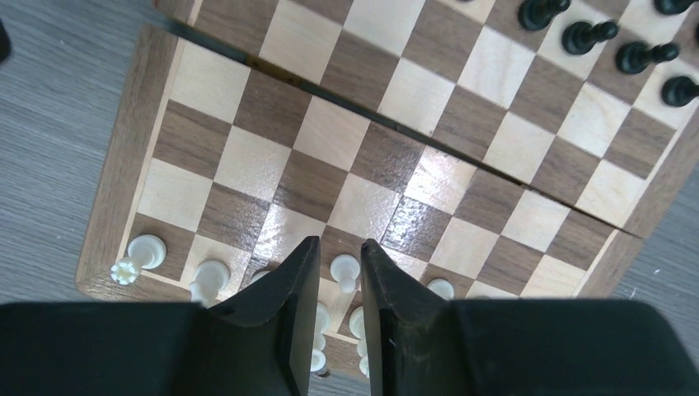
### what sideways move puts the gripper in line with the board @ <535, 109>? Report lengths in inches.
3.9 inches to the right, approximately.

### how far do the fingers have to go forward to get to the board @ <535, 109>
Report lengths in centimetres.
7.0 centimetres along the approach axis.

